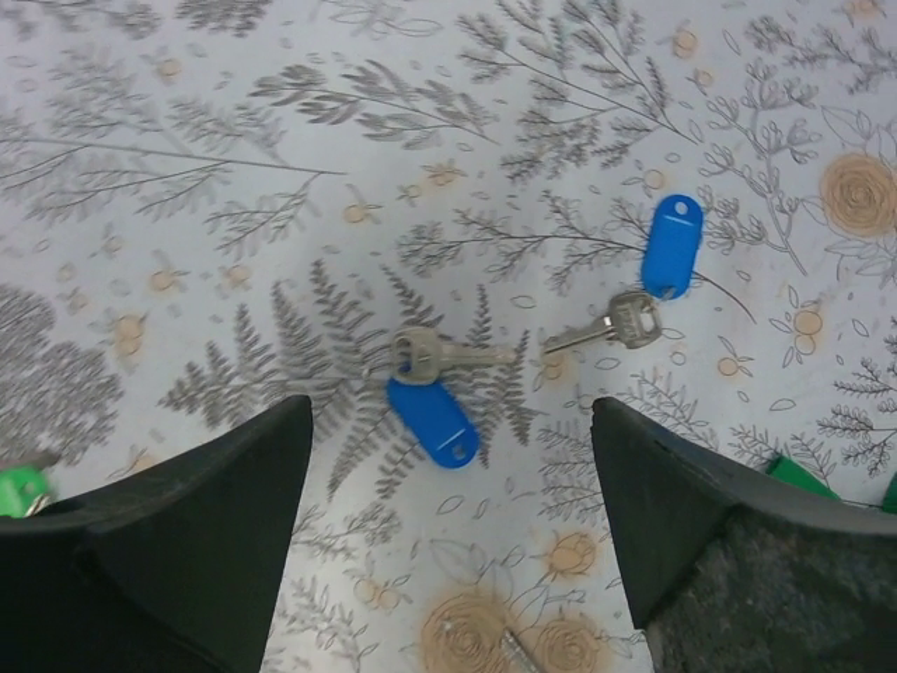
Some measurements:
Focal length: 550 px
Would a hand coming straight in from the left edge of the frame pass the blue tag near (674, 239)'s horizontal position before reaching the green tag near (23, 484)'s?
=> no
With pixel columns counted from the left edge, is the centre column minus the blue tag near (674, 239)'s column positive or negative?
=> negative
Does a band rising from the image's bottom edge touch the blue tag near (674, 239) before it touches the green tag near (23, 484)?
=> no
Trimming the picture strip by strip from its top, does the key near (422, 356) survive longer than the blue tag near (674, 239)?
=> yes
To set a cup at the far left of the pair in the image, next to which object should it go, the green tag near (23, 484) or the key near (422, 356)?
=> the green tag
